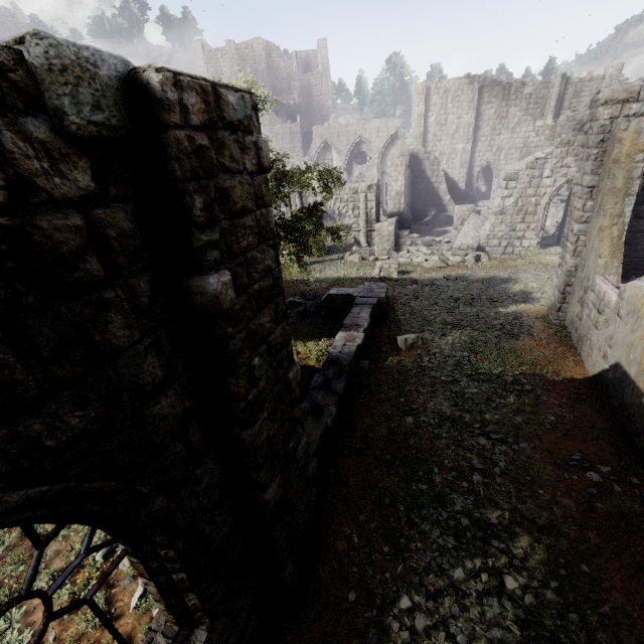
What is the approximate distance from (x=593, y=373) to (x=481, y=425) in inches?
156

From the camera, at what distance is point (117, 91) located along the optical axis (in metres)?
2.01

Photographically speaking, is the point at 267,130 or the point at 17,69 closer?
the point at 17,69

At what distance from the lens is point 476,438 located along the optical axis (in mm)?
7484

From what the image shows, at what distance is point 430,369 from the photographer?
1006 cm

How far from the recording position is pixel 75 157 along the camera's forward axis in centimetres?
187

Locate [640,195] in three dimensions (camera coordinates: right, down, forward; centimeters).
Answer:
(970, -385, 980)

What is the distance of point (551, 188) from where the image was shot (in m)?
17.7

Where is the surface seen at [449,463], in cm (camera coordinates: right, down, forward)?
(273, 303, 689)

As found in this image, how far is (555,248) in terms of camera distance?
1942 cm

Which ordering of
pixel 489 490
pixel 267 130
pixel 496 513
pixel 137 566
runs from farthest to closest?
pixel 267 130 → pixel 489 490 → pixel 496 513 → pixel 137 566

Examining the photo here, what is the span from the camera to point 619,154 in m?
8.78

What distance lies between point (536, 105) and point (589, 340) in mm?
42482

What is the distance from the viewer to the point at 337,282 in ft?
60.7

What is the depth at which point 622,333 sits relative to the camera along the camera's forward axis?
25.0 ft

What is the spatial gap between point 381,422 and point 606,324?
21.5 feet

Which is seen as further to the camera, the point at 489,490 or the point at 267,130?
the point at 267,130

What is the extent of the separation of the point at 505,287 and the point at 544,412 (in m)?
9.32

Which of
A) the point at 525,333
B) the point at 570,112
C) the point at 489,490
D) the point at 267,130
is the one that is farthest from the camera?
the point at 267,130

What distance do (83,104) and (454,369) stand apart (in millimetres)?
10194

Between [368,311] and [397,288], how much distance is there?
5.60 metres

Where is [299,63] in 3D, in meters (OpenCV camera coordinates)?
(-4.07, -46.39, 57.88)
